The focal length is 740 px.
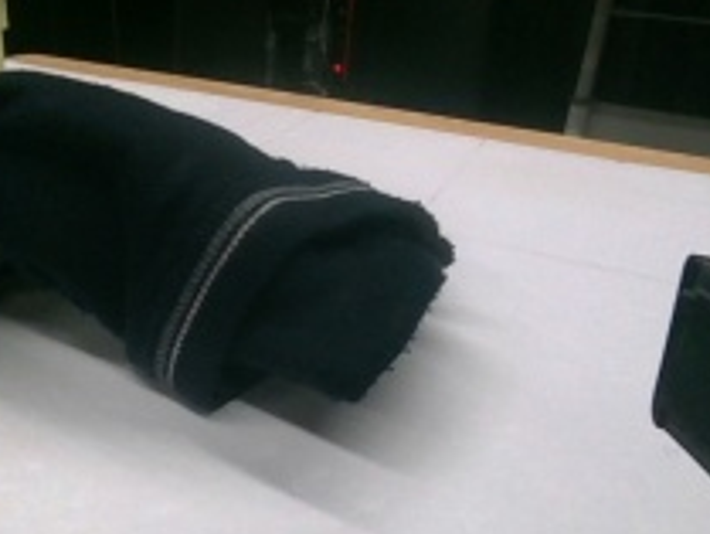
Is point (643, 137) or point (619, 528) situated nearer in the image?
point (619, 528)

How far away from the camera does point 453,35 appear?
66.65 inches

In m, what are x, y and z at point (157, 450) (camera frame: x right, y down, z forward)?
(-0.059, 0.055, 0.217)

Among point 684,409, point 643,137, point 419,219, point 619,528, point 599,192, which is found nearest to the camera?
point 684,409

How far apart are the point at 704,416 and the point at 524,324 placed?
8.11 inches

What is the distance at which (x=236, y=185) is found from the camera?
225 mm

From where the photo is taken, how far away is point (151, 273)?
0.731 feet

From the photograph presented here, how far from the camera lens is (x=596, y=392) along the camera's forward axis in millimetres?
265

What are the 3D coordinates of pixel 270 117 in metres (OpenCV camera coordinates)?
(-0.061, -0.105, 0.515)

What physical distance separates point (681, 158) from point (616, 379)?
1.006 ft

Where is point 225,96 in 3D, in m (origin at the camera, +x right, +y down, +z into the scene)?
(-0.100, -0.131, 0.558)

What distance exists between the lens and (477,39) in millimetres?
1645

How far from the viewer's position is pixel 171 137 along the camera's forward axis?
0.23 meters

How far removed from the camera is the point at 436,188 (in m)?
0.42

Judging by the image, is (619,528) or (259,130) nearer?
(619,528)

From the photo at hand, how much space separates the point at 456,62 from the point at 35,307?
5.082ft

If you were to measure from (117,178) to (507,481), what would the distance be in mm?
147

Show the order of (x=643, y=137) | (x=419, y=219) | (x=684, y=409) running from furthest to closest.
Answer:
(x=643, y=137), (x=419, y=219), (x=684, y=409)

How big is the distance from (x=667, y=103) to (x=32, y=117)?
65.09 inches

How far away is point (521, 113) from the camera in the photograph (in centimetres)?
173.0

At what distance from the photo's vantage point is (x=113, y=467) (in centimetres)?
20.8

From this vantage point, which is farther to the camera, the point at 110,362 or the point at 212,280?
the point at 110,362

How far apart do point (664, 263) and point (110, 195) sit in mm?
251
